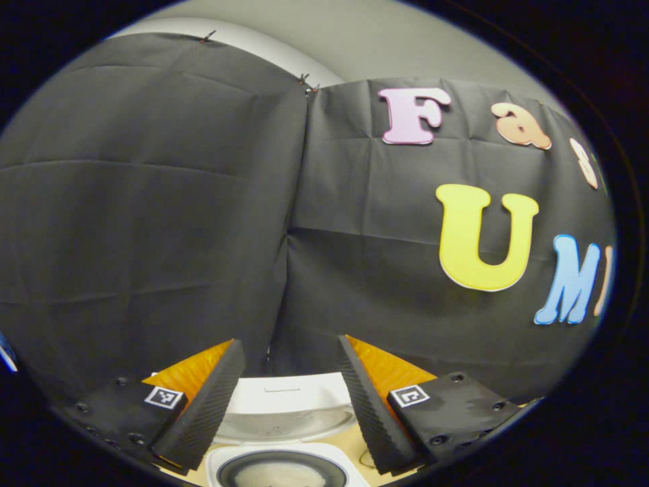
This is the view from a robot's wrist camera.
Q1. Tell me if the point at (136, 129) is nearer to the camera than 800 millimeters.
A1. Yep.

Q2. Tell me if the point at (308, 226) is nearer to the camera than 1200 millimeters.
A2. Yep.

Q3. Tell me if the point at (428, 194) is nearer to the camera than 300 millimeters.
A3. Nope.

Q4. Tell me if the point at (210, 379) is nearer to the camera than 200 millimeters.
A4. Yep.

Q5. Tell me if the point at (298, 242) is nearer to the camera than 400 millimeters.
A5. Nope.

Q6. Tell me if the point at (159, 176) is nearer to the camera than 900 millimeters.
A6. Yep.

